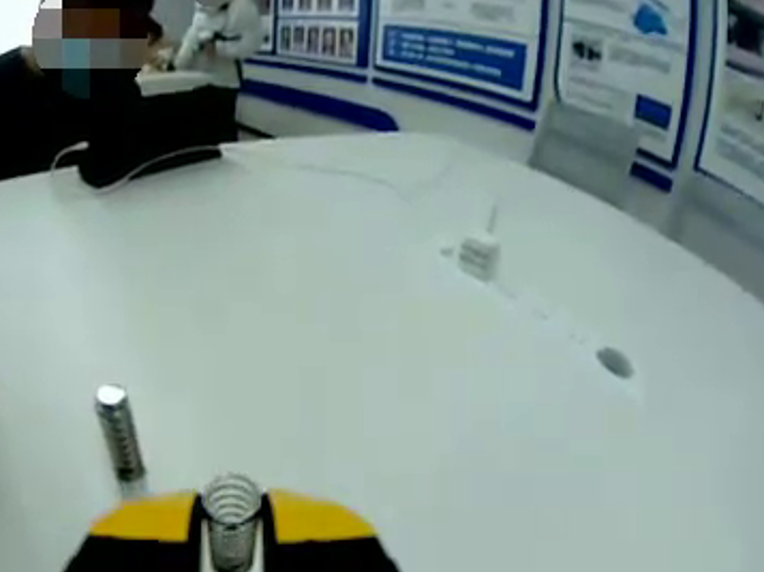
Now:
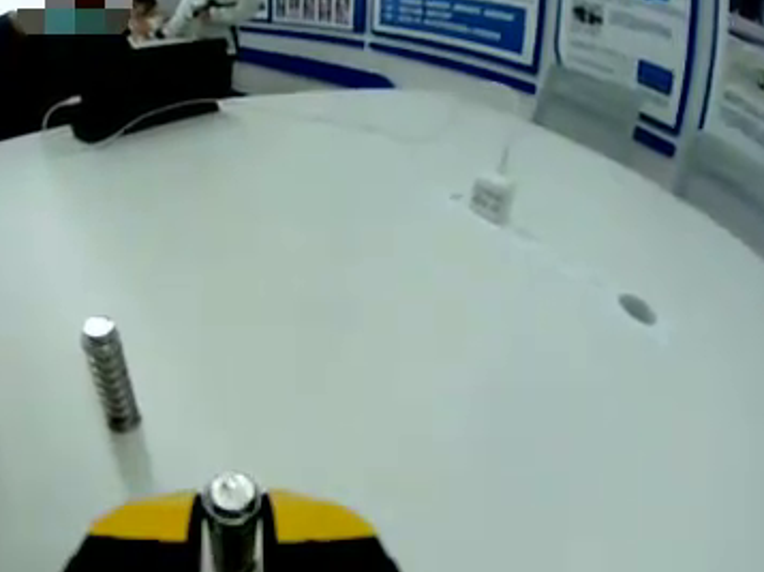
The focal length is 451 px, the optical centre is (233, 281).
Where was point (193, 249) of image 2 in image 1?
[195, 306]
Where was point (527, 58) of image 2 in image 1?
[527, 95]
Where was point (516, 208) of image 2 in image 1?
[503, 266]
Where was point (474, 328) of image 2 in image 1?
[452, 388]
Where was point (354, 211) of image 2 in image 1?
[347, 268]
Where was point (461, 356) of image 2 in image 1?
[438, 415]
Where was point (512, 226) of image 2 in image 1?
[499, 283]
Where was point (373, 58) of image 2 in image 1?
[375, 94]
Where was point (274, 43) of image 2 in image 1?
[279, 76]
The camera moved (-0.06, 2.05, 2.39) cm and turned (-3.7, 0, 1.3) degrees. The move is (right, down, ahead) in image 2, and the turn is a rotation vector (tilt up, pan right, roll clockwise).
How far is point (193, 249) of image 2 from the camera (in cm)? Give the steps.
Same point in image 1: (195, 306)
Lens distortion: small
Corrected for the turn = (195, 306) rotated by (3.7, 0, -1.3) degrees = (195, 278)
Parallax in y = 278 - 249 = 29 px
Pixels from centre = 278 - 281 = -3 px
Depth = (focal length * move down - pixels from centre * move ahead) / parallax = (451 * 2.05 - (-3) * 2.39) / 29 = (924.55 - (-7.17)) / 29 = 931.72 / 29 = 32.1 cm
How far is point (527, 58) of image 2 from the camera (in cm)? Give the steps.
Same point in image 1: (527, 95)
Lens distortion: too large to triangulate
Depth by eye ≈ 160.9 cm
